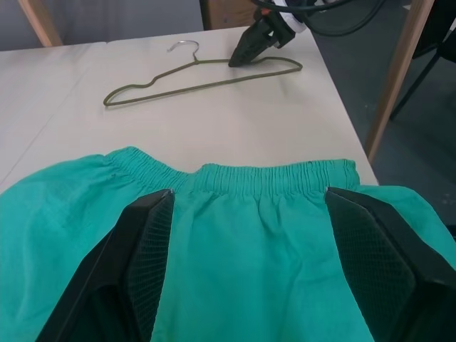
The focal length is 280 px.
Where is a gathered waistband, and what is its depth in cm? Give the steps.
Location: (304, 177)
Edge pixels: (121, 167), (359, 181)
Apparent size = sqrt((359 - 121)^2 + (181 - 167)^2) = 238 px
Physical size ≈ 19.7 cm
Depth = focal length * physical size / apparent size = 280 * 19.7 / 238 = 23.2 cm
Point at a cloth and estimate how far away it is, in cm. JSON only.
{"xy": [254, 271], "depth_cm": 18.1}
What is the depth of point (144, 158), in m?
0.255
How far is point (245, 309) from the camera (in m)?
0.166
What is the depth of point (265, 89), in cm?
35.8
